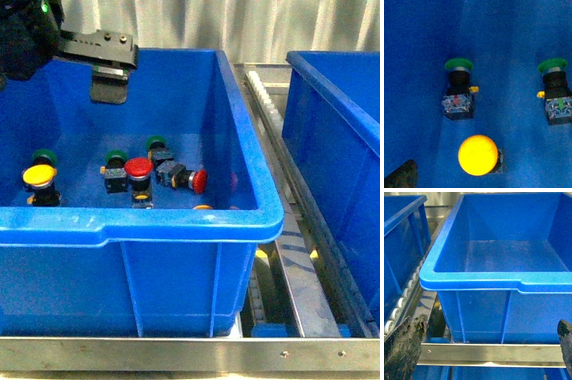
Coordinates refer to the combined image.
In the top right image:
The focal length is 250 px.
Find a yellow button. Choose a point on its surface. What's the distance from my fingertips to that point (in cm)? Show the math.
Where the fingertips would meet: at (516, 164), depth ≈ 10.2 cm
Yellow button: at (479, 155), depth ≈ 22.8 cm
Ahead = object depth - fingertip depth = 22.8 - 10.2 = 12.6 cm
Right of the fingertips ≈ -2.3 cm
Down from the fingertips ≈ 1.8 cm
Straight-line distance = sqrt(ahead^2 + right^2 + down^2) = sqrt(12.6^2 + (-2.3)^2 + 1.8^2) = 12.9 cm
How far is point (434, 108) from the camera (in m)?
0.306
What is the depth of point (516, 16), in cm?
37.7
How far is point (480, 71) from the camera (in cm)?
34.6
